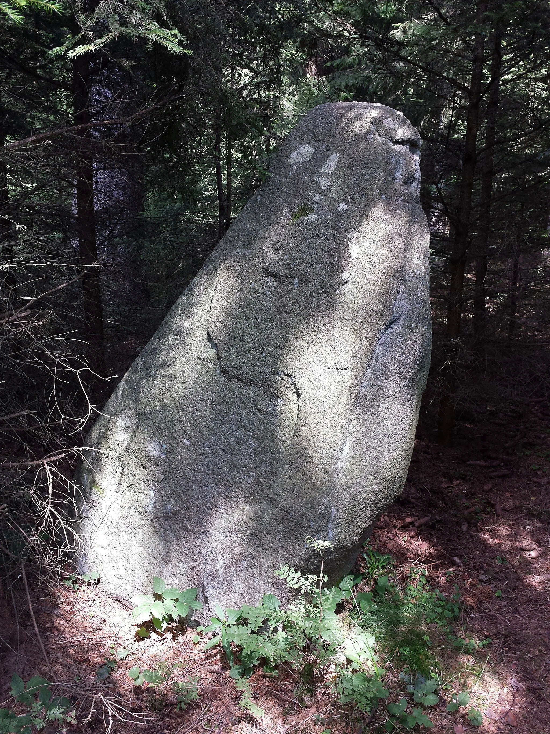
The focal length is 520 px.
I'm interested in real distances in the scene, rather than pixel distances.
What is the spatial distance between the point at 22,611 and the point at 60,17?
15.3 feet

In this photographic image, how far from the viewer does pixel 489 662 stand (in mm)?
3146

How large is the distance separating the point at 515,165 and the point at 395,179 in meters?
2.65

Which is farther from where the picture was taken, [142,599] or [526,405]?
[526,405]

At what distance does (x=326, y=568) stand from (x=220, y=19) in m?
3.83

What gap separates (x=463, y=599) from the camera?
365 cm

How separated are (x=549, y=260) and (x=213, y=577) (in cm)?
485

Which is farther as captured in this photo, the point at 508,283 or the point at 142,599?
the point at 508,283

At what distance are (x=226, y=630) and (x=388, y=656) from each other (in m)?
0.96

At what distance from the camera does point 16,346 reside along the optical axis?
12.4 ft

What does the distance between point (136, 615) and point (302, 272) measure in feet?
7.66

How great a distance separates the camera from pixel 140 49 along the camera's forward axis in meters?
4.51

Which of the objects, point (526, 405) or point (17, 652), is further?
point (526, 405)

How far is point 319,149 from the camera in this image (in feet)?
11.3

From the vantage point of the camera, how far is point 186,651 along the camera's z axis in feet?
10.1

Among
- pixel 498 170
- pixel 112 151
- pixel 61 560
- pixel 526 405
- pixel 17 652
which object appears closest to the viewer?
pixel 17 652

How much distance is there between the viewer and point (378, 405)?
10.0 feet

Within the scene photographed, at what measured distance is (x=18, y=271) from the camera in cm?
368

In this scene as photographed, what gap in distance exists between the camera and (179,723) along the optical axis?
267cm

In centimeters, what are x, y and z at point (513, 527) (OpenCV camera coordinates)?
(202, 136, 439)

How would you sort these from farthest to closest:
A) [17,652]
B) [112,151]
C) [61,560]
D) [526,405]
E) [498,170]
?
[526,405] → [498,170] → [112,151] → [61,560] → [17,652]

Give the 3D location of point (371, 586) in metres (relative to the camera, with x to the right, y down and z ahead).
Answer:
(0.68, 1.55, 3.65)

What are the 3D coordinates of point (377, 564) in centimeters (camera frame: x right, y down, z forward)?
(75, 144, 378)
